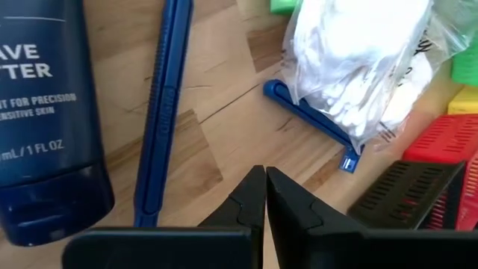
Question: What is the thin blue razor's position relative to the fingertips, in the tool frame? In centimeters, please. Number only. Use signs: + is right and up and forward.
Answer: -4, 3, 0

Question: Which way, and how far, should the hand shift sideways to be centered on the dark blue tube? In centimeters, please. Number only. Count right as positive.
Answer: -7

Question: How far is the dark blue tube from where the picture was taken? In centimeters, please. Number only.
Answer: 7

